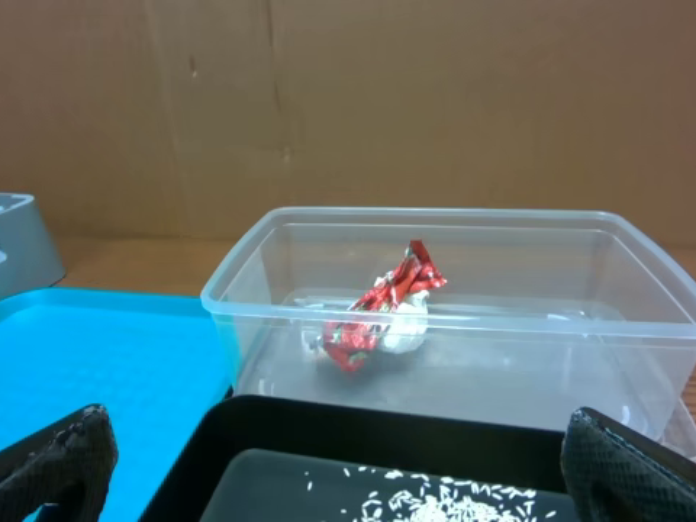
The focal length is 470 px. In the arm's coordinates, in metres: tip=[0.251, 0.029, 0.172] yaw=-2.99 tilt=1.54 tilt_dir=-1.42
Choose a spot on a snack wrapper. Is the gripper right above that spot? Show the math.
Snack wrapper: at (396, 296)
Spot straight below the gripper: below the picture
Error right in the picture: about 0.041 m
Error up in the picture: about 0.264 m
Picture right, in the arm's axes = (cos(yaw), sin(yaw)) = (cos(-2.99), sin(-2.99)) = (-0.989, -0.151)
Picture up, in the arm's axes = (-sin(yaw), cos(yaw)) = (0.151, -0.989)
Move = error right * picture right + error up * picture up = 0.041 * (-0.989, -0.151) + 0.264 * (0.151, -0.989) = (-0.001, -0.267) m
New position = tip + move = (0.251, 0.029) + (-0.001, -0.267) = (0.250, -0.238) m
Length of the move = sqrt((-0.001)^2 + (-0.267)^2) = 0.267 m
Lined up (within 0.02 m)? 0.267 >= 0.02, so no
